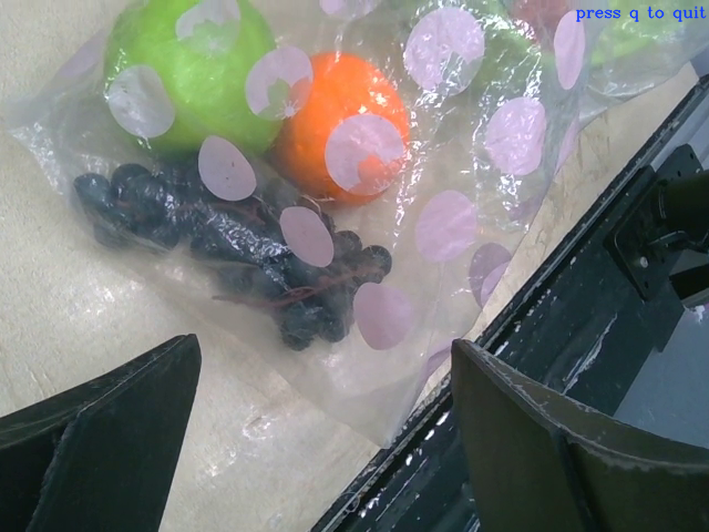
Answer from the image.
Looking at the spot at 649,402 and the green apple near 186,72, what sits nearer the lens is the green apple near 186,72.
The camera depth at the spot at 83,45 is 22.6 centimetres.
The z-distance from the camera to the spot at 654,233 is 42.7 centimetres.
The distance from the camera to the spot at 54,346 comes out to 20.3 centimetres.
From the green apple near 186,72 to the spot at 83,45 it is 9.2 centimetres.
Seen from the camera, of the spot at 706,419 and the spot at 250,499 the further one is the spot at 706,419.
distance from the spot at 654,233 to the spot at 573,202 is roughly 8.7 centimetres
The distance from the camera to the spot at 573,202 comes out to 40.8 centimetres.
